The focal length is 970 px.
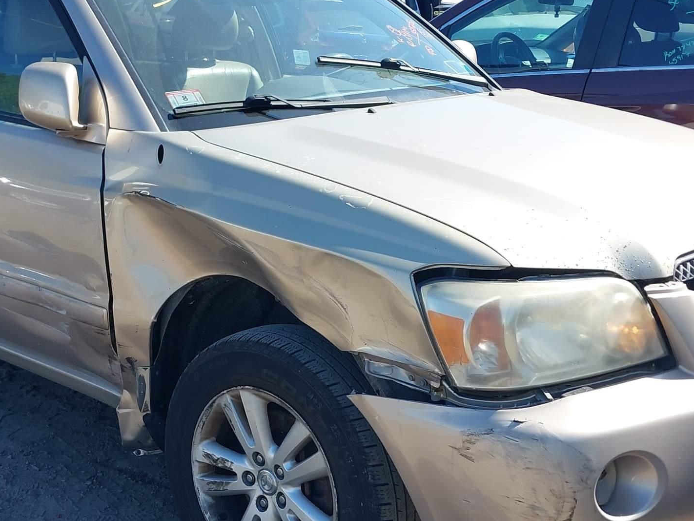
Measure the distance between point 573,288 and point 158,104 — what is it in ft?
4.67

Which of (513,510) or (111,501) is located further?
(111,501)

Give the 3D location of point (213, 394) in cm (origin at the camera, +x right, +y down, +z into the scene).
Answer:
(-38, 38, 274)

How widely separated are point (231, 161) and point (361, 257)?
56 centimetres

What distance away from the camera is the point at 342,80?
347cm

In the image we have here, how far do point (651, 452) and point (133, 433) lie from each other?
1.58 metres

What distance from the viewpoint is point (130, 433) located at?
305 centimetres

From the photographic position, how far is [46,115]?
2.94 meters

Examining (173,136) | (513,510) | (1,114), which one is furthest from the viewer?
(1,114)

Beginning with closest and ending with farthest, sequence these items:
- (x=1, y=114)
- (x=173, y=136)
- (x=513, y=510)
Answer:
(x=513, y=510)
(x=173, y=136)
(x=1, y=114)

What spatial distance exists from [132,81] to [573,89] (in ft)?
9.43

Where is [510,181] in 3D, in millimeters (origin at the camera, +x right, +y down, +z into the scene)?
(434, -209, 2638)

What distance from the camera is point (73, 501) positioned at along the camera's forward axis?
3.48 metres

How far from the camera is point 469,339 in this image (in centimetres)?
226

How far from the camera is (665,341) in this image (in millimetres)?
2431

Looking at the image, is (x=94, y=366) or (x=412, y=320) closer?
(x=412, y=320)

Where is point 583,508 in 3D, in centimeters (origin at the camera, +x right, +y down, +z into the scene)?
(53, 56, 221)

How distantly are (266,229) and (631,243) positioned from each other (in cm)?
92

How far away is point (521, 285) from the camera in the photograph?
7.55 ft

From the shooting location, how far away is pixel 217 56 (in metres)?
3.30

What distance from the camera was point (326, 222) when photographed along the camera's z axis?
2488mm

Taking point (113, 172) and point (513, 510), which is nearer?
point (513, 510)

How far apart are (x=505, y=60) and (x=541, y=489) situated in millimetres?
3895
